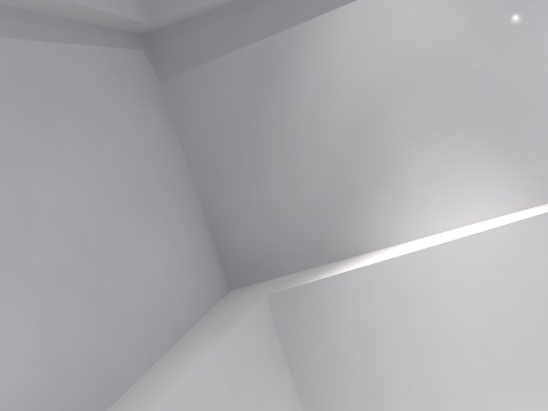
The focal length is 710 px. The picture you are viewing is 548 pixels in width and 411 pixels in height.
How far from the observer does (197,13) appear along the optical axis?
2.83 m

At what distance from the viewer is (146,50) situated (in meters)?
2.87

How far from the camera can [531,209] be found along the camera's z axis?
2.65m

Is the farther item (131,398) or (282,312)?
(282,312)

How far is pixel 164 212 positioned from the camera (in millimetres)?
2583

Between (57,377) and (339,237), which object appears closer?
(57,377)

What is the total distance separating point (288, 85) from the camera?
9.21 feet

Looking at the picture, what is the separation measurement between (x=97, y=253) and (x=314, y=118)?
111 cm

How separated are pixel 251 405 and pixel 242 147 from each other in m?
1.07

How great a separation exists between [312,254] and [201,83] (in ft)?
2.69

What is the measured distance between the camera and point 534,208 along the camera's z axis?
8.70 feet

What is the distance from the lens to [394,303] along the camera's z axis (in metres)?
2.61

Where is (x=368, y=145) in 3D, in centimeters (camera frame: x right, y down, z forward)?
(37, -24, 277)

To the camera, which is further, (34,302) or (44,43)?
(44,43)

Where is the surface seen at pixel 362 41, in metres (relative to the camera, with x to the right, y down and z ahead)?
(0.34, -0.62, 2.72)

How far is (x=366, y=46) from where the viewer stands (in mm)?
2718

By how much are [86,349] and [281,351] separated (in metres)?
0.96

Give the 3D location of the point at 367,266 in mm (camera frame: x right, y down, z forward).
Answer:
(347, 227, 2608)

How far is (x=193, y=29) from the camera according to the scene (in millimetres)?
2854

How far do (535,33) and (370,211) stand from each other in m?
0.90

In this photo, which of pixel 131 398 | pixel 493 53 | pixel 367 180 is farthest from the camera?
pixel 367 180

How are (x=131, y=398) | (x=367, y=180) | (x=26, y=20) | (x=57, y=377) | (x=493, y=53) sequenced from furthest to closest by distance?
(x=367, y=180) → (x=493, y=53) → (x=26, y=20) → (x=131, y=398) → (x=57, y=377)

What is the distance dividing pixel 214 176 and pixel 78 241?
1.01 meters
